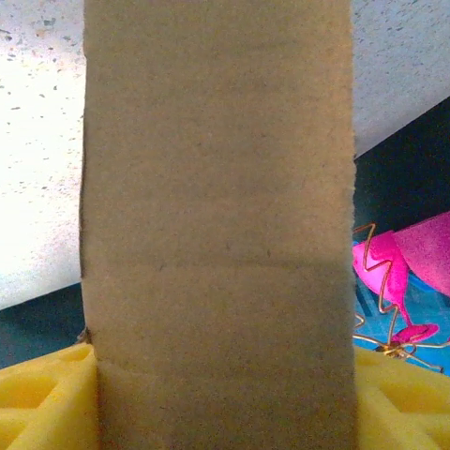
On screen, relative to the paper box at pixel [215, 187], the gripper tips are lower.
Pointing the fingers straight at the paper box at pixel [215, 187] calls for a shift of 1 millimeter left and 49 millimeters up.
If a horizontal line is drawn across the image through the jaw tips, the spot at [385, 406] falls below it.
